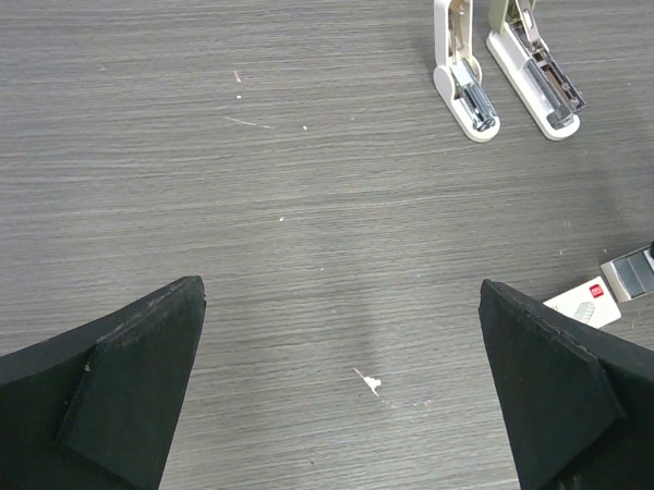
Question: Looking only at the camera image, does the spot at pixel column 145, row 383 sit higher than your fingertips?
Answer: No

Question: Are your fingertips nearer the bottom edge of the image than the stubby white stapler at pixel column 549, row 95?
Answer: Yes

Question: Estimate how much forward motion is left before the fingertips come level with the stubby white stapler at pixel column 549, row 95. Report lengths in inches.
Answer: 8.9 inches

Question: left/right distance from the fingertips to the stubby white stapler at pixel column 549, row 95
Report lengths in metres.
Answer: Right: 0.157 metres

